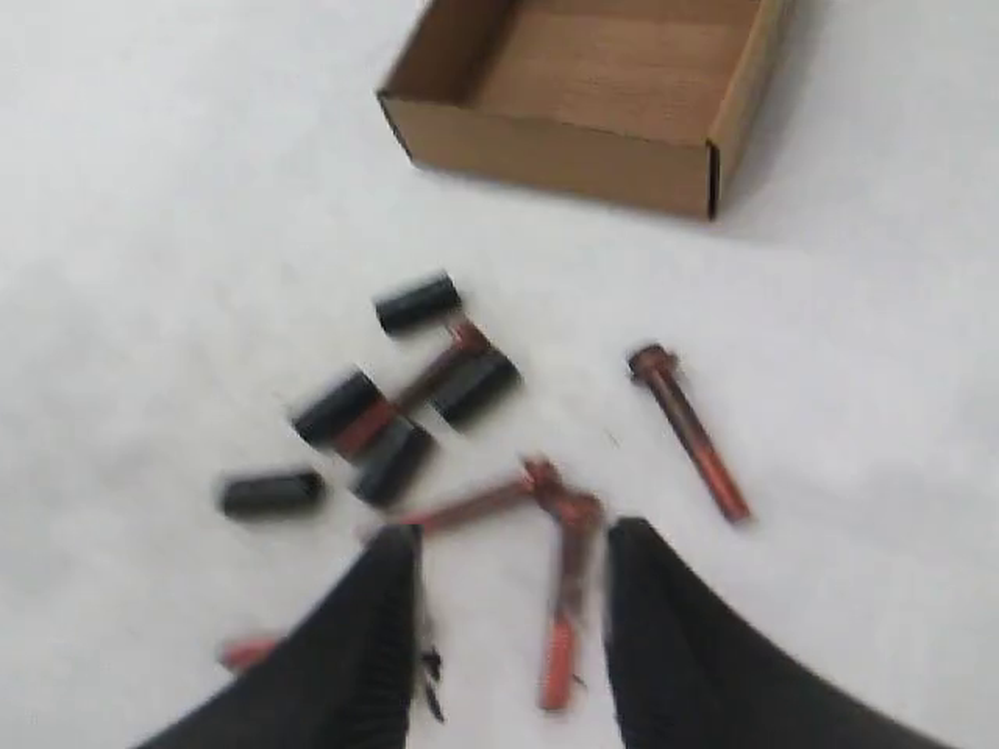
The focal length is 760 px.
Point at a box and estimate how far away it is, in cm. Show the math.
Location: (612, 100)
Endpoints: (383, 108), (756, 108)
Size in pixels = 756 - 383 = 373 px
True size ≈ 16.5 cm
Depth = focal length · true size / size in pixels = 760 · 16.5 / 373 = 33.6 cm
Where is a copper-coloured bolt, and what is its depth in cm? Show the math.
Location: (653, 365)
Endpoints: (645, 347), (732, 522)
Size in pixels = √((732 - 645)² + (522 - 347)²) = 195 px
True size ≈ 7.2 cm
Depth = focal length · true size / size in pixels = 760 · 7.2 / 195 = 28.1 cm
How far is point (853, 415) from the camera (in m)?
0.27
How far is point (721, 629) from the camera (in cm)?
8.3
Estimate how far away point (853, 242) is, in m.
0.30
